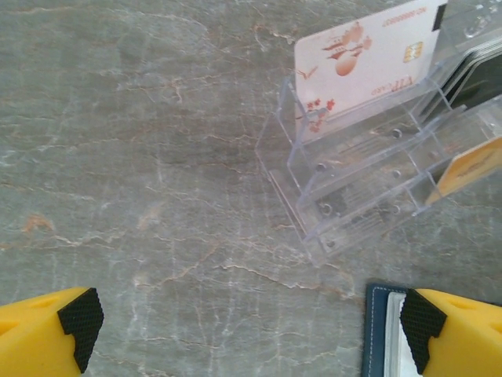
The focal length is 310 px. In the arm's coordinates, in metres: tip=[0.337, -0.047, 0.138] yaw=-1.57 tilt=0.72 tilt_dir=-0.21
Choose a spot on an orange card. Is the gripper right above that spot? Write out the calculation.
Orange card: pixel (471, 169)
Spot straight below the gripper: (221, 284)
Gap right in the picture ≈ 0.189 m
Gap up in the picture ≈ 0.082 m
Picture right, in the arm's axes = (cos(yaw), sin(yaw)) = (cos(-1.57), sin(-1.57)) = (0.001, -1.000)
Picture up, in the arm's axes = (-sin(yaw), cos(yaw)) = (1.000, 0.001)
Move = gap right × picture right + gap up × picture up = 0.189 × (0.001, -1.000) + 0.082 × (1.000, 0.001) = (0.082, -0.189) m
Goal = tip + move = (0.337, -0.047) + (0.082, -0.189) = (0.419, -0.236) m
Length of the move = √(0.082² + (-0.189)²) = 0.206 m
Lined up (within 0.02 m)? 0.206 ≥ 0.02, so no
